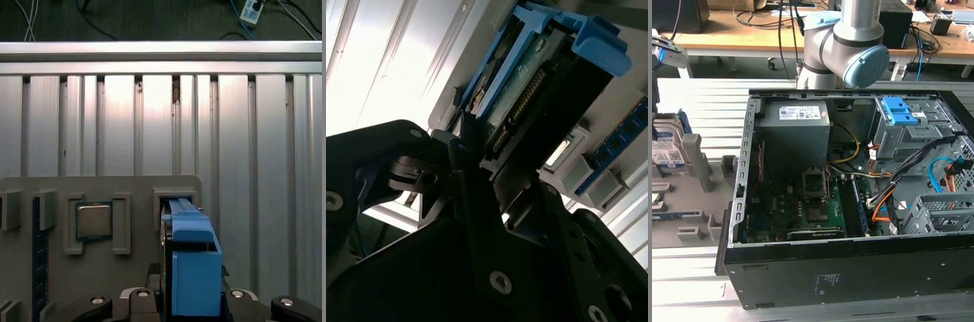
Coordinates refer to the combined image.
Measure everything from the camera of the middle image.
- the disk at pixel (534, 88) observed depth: 104 millimetres
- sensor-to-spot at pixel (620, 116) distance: 268 millimetres
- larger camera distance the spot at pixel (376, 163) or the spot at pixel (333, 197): the spot at pixel (376, 163)
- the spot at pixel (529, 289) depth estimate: 73 millimetres
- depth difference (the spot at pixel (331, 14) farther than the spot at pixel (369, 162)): 137 millimetres
